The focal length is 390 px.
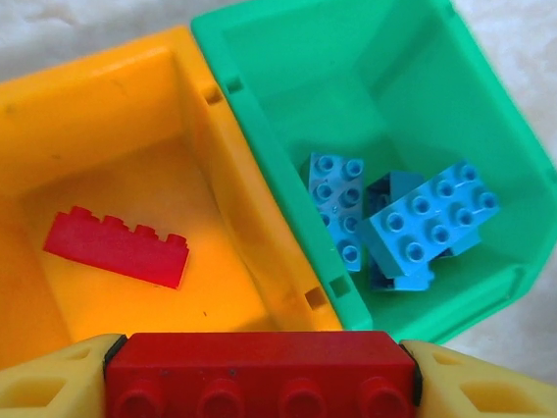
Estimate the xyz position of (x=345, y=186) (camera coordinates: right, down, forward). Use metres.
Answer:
(0.037, -0.012, 0.217)

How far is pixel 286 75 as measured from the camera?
0.23m

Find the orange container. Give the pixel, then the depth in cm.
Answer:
(70, 120), 16.5 cm

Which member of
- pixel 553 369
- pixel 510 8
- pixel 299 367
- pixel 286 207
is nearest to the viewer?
pixel 299 367

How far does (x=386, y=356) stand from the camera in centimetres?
7.8

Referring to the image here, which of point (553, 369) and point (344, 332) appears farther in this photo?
point (553, 369)

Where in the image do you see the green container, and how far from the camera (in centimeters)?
(276, 70), 21.8 centimeters

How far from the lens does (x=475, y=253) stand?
0.730 ft

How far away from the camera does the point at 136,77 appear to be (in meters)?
0.16

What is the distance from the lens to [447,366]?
77 mm

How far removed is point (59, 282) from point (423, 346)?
18.2 cm

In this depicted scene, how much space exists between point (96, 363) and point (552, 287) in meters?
0.28

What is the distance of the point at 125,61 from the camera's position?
152 millimetres

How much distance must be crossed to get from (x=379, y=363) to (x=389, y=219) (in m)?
0.11

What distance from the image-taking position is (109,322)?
0.638 feet

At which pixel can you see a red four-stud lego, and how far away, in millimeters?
(260, 394), 71 millimeters

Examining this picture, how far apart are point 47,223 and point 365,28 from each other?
207 mm

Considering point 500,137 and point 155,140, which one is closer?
point 500,137

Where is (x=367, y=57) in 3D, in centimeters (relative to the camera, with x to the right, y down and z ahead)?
(5.5, -9.4, 24.5)

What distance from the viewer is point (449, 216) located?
0.615 feet
